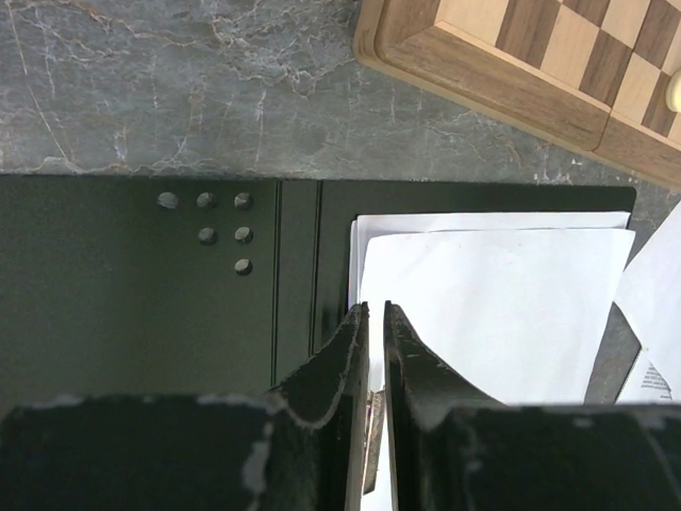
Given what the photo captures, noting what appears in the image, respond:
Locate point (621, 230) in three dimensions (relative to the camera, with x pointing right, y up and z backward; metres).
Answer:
(0.201, 0.018, -0.310)

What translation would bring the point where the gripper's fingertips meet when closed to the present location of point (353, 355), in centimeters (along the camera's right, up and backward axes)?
(-0.9, -0.3, 4.9)

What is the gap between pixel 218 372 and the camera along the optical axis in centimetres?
22.5

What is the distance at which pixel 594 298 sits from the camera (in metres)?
0.32

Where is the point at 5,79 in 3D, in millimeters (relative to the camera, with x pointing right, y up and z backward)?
(-111, 59, -163)

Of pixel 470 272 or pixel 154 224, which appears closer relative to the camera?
pixel 154 224

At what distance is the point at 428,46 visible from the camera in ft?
0.62

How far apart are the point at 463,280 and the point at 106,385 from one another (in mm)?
188

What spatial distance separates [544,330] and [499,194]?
11.5 centimetres

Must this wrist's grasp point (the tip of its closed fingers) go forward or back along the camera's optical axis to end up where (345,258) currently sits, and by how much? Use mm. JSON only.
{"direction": "forward", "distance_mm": 84}

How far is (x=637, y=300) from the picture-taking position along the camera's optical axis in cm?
34.5

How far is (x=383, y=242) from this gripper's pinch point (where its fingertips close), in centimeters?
9.3

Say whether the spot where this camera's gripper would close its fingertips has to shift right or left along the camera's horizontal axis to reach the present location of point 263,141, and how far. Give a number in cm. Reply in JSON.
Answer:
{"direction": "left", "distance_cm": 4.4}

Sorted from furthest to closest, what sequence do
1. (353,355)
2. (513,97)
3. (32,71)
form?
(513,97) → (32,71) → (353,355)

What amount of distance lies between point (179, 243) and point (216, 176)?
32 mm

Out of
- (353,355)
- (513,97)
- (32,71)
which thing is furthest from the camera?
(513,97)

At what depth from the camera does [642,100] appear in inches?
9.62

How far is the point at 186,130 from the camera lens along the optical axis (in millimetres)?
188

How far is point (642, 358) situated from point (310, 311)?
314mm

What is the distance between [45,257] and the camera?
18.3 cm

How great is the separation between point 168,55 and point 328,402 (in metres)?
0.15

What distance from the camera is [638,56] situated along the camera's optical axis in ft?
0.77

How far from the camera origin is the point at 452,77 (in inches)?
7.72

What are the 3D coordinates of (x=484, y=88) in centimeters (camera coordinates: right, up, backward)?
(6.6, 7.6, -20.4)

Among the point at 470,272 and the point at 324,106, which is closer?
the point at 324,106

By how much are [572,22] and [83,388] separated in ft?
0.91

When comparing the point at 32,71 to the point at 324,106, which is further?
the point at 324,106
